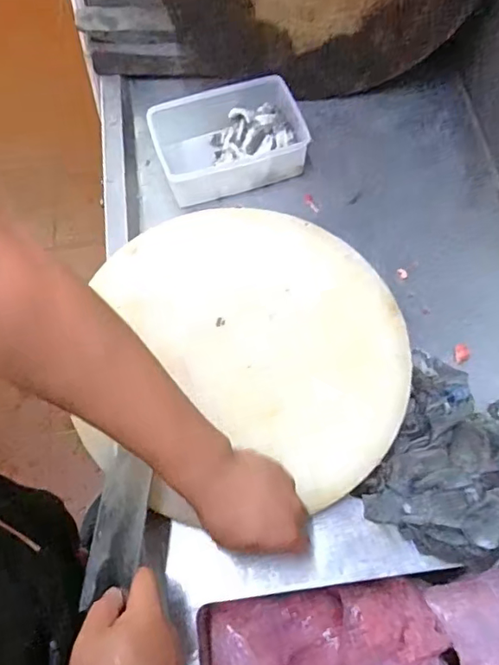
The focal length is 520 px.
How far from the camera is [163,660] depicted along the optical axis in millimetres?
382

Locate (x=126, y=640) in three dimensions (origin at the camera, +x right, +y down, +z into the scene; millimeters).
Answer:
(-93, 233, 384)

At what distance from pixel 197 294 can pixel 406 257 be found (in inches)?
11.35

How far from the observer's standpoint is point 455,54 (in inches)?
30.64

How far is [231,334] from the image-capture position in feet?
2.02

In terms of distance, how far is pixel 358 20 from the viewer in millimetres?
730

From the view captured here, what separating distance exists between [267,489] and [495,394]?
34.4 centimetres

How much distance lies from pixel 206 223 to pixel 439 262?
1.029 ft

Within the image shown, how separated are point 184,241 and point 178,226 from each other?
0.02 meters

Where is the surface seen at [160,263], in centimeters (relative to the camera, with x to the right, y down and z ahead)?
(-10.8, -8.3, 64.1)

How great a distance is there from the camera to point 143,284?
63.5 centimetres

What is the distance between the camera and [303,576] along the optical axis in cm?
54.6

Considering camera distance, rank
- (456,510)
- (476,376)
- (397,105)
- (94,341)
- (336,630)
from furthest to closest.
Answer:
(397,105) > (476,376) > (336,630) > (456,510) > (94,341)

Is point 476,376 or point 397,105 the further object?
point 397,105

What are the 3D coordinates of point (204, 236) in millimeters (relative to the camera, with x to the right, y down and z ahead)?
(-55, -118, 654)

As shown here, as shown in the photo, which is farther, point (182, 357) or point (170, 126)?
point (170, 126)

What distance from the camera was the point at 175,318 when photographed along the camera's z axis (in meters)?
0.62

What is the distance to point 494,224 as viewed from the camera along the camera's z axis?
729mm

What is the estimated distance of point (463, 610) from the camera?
620 millimetres

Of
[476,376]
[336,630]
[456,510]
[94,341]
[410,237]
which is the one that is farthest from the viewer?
[410,237]

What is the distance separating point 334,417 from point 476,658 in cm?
33.6

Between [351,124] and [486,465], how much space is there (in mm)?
535

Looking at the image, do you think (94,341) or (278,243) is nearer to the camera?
(94,341)
